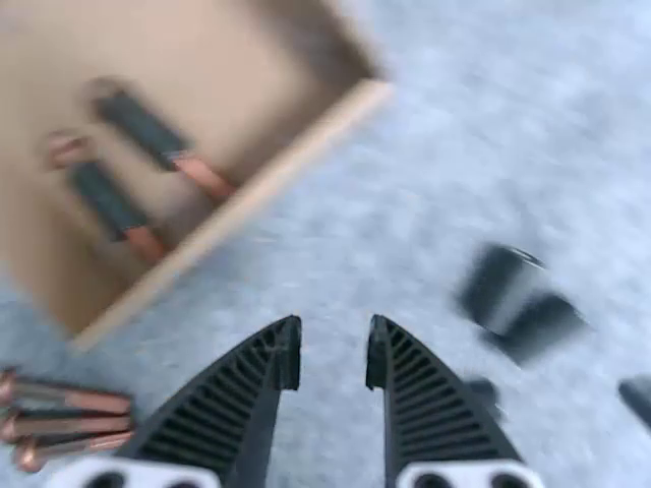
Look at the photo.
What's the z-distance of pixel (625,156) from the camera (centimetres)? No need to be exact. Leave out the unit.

18

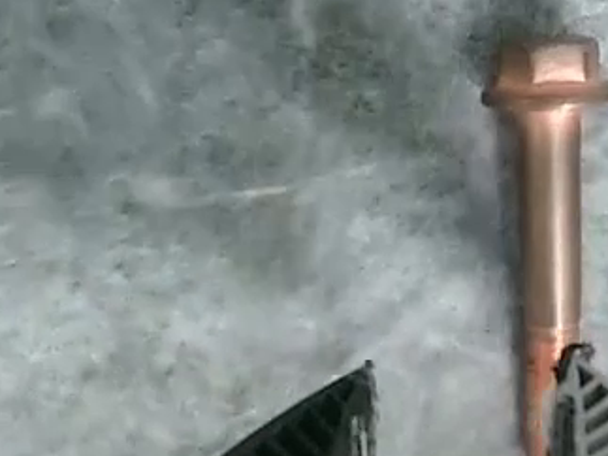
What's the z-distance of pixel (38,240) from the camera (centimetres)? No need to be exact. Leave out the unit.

14

